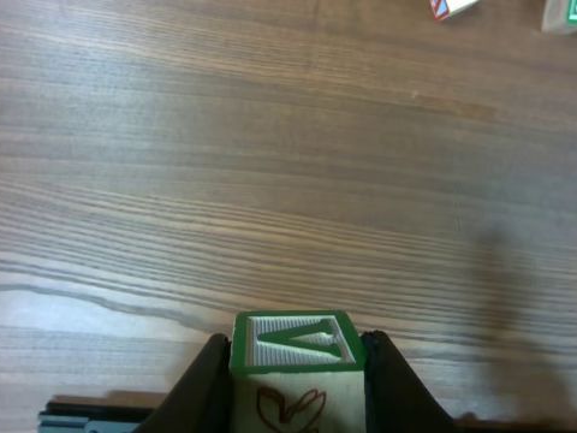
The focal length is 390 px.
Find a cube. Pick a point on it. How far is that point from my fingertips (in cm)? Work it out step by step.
Where the fingertips would meet: pixel (296, 356), depth ≈ 9.5 cm
Cube: pixel (297, 359), depth ≈ 8.2 cm
Ahead = object depth - fingertip depth = 8.2 - 9.5 = -1.3 cm
Right of the fingertips ≈ 0.0 cm
Down from the fingertips ≈ -0.4 cm
Total distance = √(ahead² + right² + down²) = √((-1.3)² + 0.0² + (-0.4)²) = 1.4 cm
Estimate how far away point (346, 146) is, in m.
0.38
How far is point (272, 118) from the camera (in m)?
0.37
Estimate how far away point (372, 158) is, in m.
0.38
